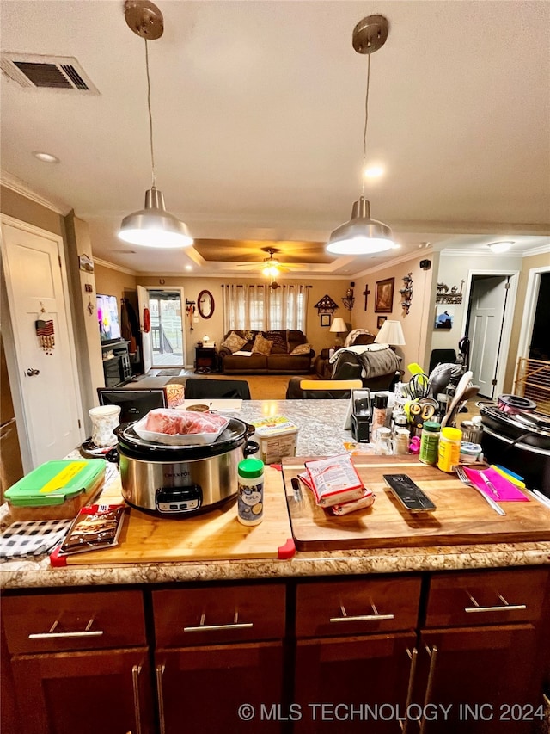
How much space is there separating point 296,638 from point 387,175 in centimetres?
279

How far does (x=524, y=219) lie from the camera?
11.0 feet

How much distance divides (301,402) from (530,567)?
1.37 m

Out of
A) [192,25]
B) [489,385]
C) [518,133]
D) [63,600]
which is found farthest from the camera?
[489,385]

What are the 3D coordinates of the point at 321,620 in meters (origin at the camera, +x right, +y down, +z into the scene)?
(0.12, 0.66, 0.75)

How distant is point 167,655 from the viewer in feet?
2.39

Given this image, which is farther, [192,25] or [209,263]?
[209,263]

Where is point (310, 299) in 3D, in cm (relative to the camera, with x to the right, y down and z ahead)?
(97, -183, 789)

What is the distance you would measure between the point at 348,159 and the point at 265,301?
5.89 metres

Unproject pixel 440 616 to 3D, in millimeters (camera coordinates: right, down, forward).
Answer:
(449, 676, 784)

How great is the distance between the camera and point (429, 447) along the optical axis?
1.08m

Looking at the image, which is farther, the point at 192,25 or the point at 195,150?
the point at 195,150

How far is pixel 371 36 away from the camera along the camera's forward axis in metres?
1.11

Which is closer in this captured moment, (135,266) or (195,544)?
(195,544)

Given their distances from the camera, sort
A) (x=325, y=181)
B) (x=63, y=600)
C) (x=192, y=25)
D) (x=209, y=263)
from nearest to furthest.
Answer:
(x=63, y=600)
(x=192, y=25)
(x=325, y=181)
(x=209, y=263)

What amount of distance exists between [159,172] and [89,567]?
8.35 ft

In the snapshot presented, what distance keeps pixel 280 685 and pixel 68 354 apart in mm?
3375

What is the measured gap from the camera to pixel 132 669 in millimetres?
721

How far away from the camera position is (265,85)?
4.52 ft

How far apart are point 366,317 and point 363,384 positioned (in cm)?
339

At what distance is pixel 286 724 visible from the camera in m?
0.83

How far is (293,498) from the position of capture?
36.0 inches

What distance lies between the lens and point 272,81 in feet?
4.43
